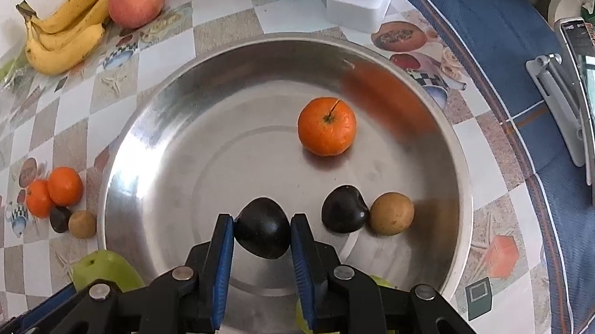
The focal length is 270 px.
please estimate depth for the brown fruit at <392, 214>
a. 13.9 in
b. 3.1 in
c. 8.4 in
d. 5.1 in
d.
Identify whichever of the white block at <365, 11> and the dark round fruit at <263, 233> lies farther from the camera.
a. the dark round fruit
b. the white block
b.
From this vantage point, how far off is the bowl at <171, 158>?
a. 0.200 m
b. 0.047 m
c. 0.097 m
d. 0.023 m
a.
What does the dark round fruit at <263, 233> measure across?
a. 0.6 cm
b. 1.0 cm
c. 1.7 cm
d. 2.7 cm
d.
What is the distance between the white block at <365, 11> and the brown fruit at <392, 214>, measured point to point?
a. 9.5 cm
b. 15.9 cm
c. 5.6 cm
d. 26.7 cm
b.
